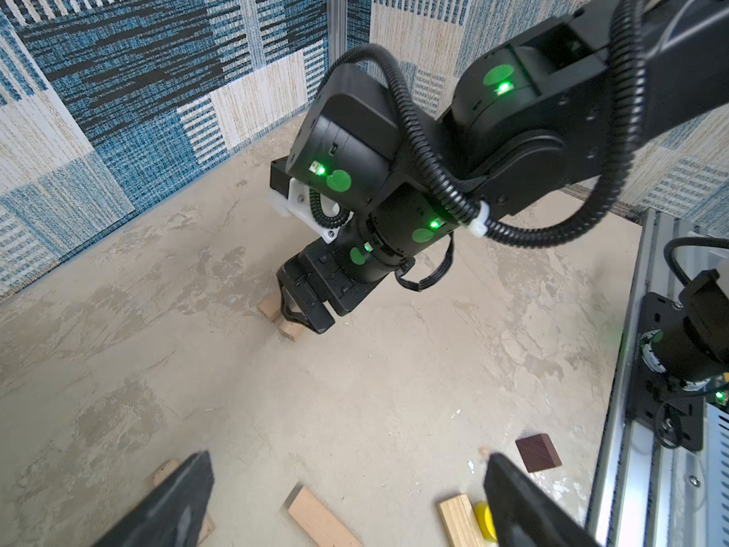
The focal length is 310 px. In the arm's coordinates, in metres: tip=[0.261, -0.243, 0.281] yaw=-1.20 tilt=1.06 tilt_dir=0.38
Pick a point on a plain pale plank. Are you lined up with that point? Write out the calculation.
Plain pale plank: pixel (309, 513)
Spot straight below the gripper: (346, 472)
Error right in the picture ≈ -0.035 m
Error up in the picture ≈ -0.032 m
Picture right, in the arm's axes = (cos(yaw), sin(yaw)) = (cos(-1.20), sin(-1.20)) = (0.362, -0.932)
Picture up, in the arm's axes = (-sin(yaw), cos(yaw)) = (0.932, 0.362)
Move = error right * picture right + error up * picture up = -0.035 * (0.362, -0.932) + (-0.032) * (0.932, 0.362) = (-0.042, 0.021) m
New position = tip + move = (0.261, -0.243) + (-0.042, 0.021) = (0.219, -0.222) m
Distance to move = sqrt((-0.042)^2 + 0.021^2) = 0.047 m
Lined up (within 0.02 m)? 0.047 >= 0.02, so no
